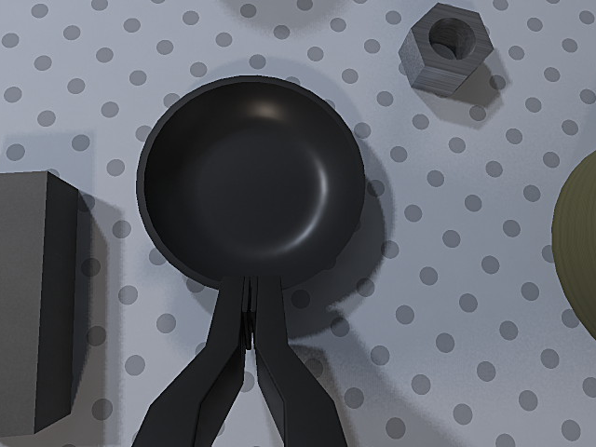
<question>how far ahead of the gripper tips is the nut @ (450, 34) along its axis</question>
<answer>9.6 centimetres</answer>
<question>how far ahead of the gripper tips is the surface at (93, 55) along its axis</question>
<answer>9.3 centimetres</answer>
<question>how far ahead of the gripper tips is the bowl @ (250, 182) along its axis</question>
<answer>4.6 centimetres</answer>
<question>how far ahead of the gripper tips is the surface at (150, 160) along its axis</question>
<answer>4.0 centimetres</answer>
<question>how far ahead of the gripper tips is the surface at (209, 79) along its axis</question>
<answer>8.5 centimetres</answer>
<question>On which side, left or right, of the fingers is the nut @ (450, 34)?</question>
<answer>right</answer>
